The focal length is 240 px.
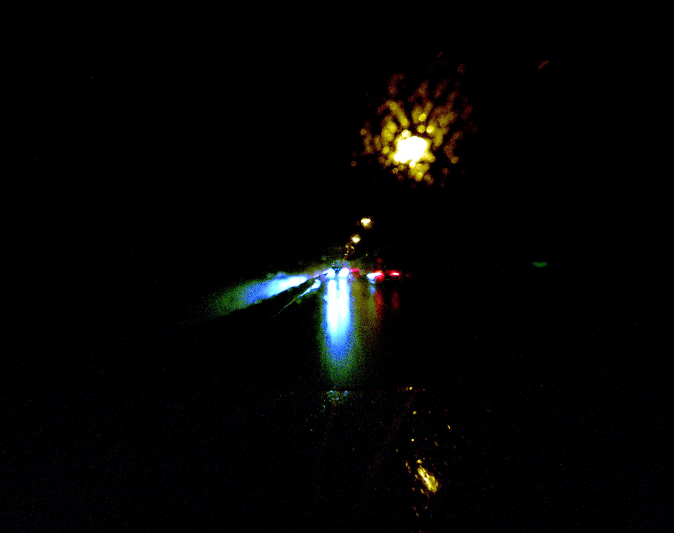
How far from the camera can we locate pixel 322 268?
46.3 metres

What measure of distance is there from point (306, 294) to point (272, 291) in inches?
131

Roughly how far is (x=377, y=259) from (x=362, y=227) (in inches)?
910

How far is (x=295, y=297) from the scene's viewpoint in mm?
12301

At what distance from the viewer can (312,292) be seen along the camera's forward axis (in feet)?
51.9

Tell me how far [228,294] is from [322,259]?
4012 centimetres

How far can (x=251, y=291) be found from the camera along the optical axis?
9065mm

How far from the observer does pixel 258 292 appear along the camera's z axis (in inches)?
393

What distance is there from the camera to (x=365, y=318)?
24.9 feet

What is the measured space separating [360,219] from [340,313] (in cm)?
1045

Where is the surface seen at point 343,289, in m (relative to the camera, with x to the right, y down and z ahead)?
(0.36, 1.46, 16.70)

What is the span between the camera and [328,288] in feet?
61.0

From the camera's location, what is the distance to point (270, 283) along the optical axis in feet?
37.7

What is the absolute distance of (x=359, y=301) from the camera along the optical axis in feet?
36.1

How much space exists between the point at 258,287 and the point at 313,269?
858 inches

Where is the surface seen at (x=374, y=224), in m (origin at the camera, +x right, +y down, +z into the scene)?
(3.03, -3.72, 19.74)

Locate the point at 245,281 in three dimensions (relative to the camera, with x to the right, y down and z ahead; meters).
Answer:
(-3.44, 0.45, 8.80)
